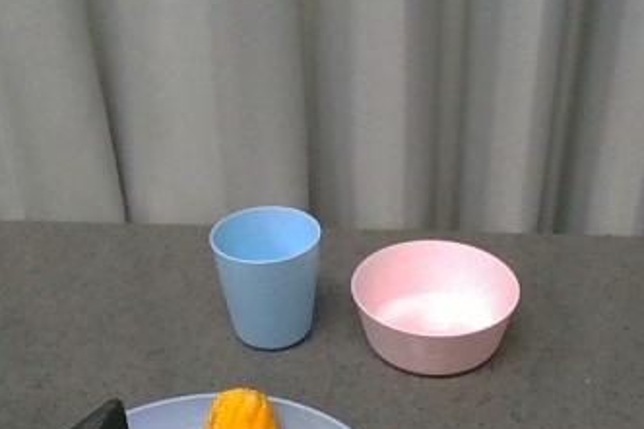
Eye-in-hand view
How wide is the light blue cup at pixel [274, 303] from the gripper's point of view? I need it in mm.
about 67 millimetres

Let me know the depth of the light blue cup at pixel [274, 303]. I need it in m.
about 0.536 metres

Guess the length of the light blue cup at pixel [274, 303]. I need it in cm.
about 10.6 centimetres

